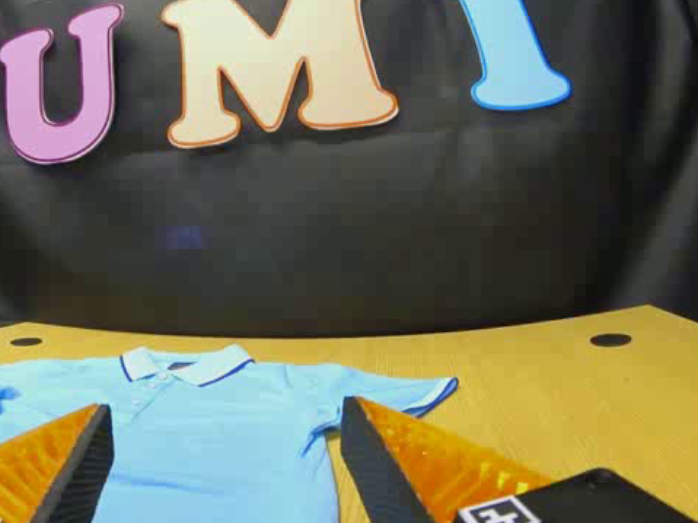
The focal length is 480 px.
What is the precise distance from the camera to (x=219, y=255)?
0.73m

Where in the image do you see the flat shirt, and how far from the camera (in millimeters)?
[194,482], 309 millimeters

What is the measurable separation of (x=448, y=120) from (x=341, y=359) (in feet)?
1.41

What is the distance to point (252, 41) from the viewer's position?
0.67m

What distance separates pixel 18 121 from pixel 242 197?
0.47 metres

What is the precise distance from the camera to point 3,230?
2.333 ft

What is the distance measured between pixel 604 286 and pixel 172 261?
29.08 inches

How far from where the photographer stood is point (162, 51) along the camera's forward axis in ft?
2.18

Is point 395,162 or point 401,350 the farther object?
point 395,162

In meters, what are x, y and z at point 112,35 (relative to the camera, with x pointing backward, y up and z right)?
(-0.647, 0.452, -0.398)

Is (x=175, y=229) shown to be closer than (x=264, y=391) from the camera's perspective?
No

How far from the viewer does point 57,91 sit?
0.66 meters

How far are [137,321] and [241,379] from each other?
0.34 m

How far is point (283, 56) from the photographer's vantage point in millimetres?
677

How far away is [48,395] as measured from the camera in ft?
1.40

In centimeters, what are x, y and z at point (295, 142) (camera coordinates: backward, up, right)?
(-69.8, 21.0, -8.0)

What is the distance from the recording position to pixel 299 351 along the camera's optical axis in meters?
0.66

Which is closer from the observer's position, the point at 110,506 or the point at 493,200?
the point at 110,506
